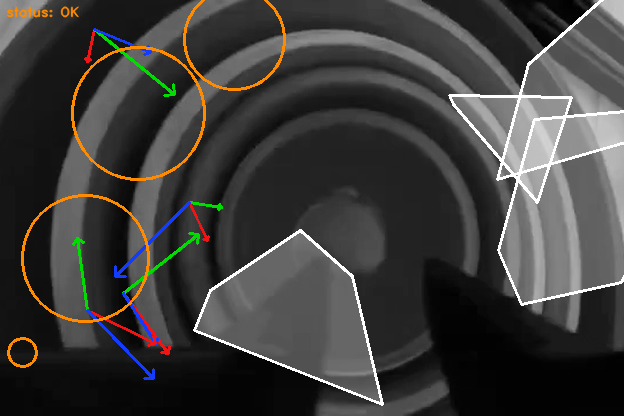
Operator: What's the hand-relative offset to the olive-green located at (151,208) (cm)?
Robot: 7.3 to the left, 1.6 up, 1.5 forward
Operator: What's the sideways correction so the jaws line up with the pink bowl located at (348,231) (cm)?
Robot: 1.1 to the left
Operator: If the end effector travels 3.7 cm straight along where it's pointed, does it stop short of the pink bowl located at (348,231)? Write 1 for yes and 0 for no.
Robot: 1
